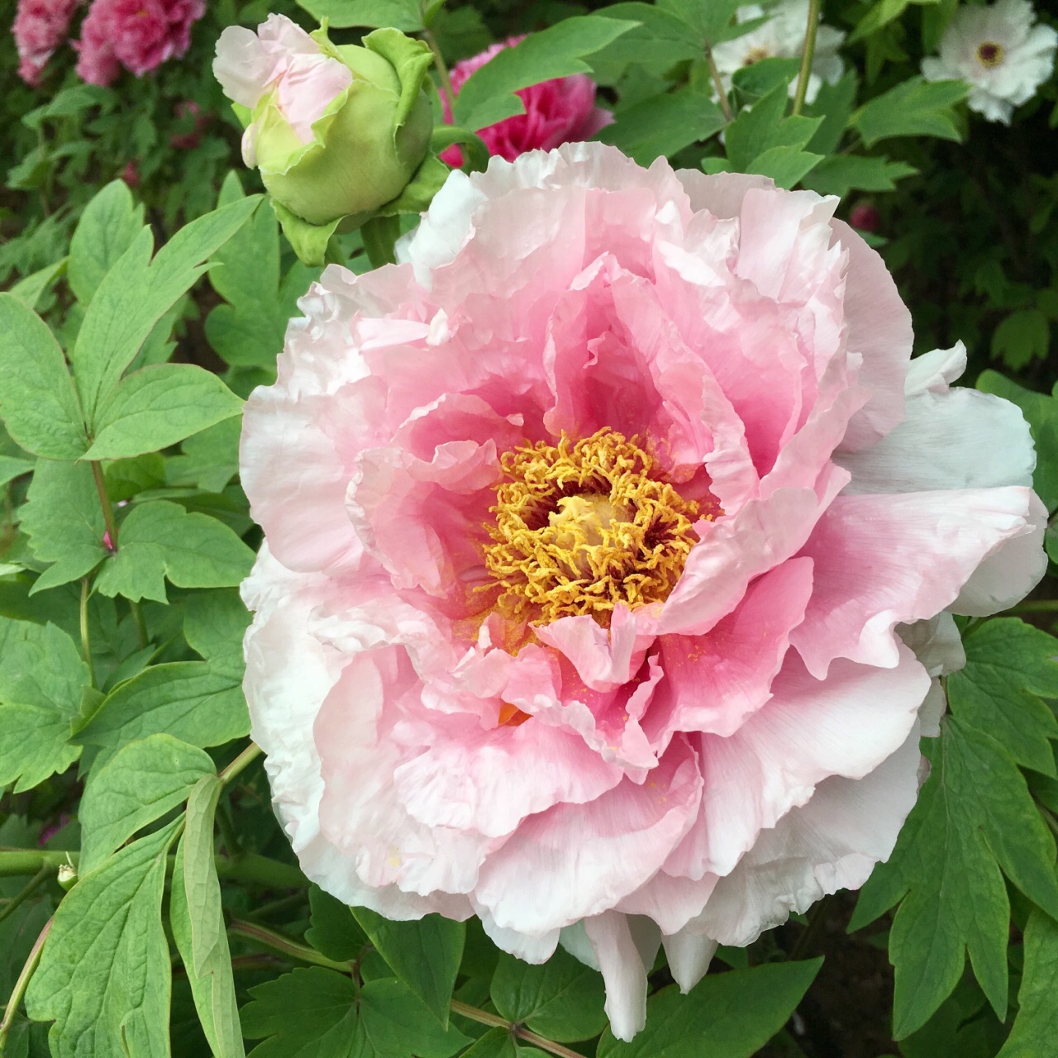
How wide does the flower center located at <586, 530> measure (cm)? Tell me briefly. 5.0 centimetres or so.
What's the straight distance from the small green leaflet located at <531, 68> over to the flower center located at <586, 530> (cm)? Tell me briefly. Straight line: 14.0 centimetres.
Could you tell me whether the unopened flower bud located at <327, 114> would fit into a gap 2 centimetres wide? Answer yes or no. no
